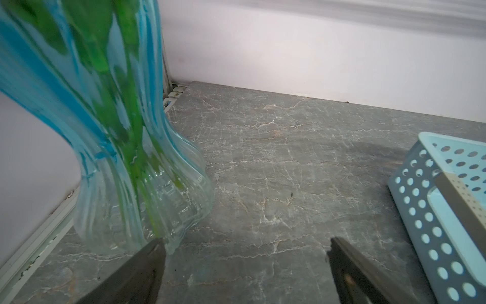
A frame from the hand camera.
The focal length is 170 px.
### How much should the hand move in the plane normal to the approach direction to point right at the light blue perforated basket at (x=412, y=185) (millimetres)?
right: 201 millimetres, down: 40 millimetres

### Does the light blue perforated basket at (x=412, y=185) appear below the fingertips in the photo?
no

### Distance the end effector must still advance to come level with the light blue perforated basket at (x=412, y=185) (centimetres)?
10.3 centimetres

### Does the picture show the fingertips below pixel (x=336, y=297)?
no

